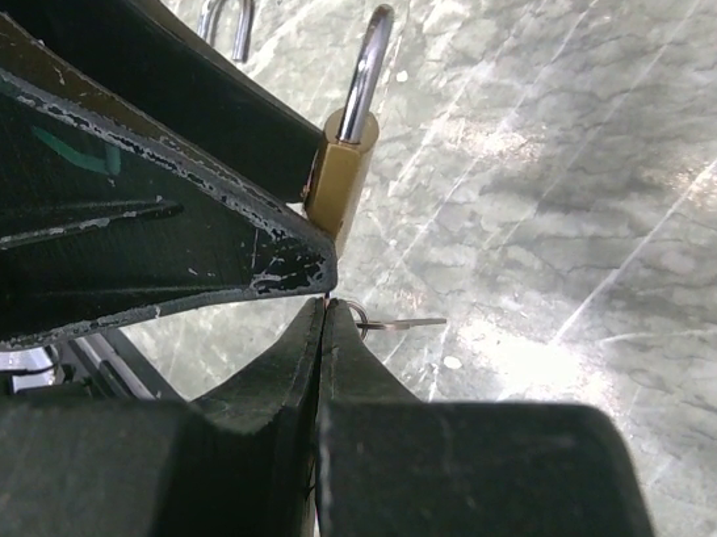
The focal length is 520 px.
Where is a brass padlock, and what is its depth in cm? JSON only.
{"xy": [352, 130], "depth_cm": 10.5}
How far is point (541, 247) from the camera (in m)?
0.21
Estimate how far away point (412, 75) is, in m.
0.26
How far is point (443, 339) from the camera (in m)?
0.24
